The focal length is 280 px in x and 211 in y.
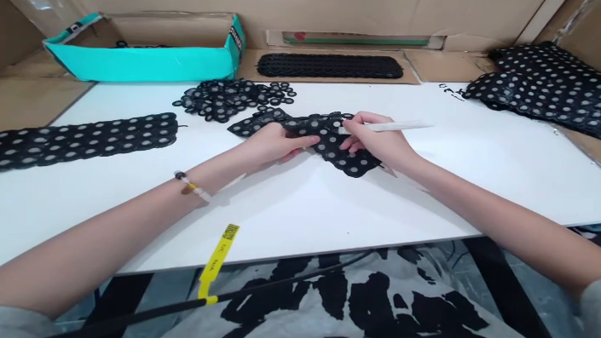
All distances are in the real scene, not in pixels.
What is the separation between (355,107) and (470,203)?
294mm

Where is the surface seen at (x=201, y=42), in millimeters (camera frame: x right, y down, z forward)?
(-225, -378, 592)

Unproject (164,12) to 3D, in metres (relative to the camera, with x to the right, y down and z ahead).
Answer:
(-0.287, -0.432, 0.541)

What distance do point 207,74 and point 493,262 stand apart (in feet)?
2.076

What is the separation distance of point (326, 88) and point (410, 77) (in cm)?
19.8

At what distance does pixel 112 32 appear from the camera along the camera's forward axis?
591mm

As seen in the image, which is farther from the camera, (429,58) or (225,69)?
(429,58)

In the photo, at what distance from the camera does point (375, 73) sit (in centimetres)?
54.7

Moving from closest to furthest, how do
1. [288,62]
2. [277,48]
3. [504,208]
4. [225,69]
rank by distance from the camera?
1. [504,208]
2. [225,69]
3. [288,62]
4. [277,48]

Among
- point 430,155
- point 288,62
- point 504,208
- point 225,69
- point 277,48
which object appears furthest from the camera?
point 277,48

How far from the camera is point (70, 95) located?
1.710ft

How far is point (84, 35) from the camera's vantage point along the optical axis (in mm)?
567

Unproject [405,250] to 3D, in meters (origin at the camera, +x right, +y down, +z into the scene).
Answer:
(0.148, 0.147, 0.409)

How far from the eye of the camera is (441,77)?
21.90 inches

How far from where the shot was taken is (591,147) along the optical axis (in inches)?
15.99

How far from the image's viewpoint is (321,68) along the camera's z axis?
553mm

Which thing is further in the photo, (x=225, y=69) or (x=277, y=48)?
(x=277, y=48)

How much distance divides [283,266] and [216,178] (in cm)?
17.0

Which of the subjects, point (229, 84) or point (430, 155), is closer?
point (430, 155)

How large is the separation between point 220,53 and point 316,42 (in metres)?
0.325

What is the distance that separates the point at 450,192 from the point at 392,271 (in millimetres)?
146

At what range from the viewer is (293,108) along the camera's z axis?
19.33 inches

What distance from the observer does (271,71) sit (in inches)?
21.64
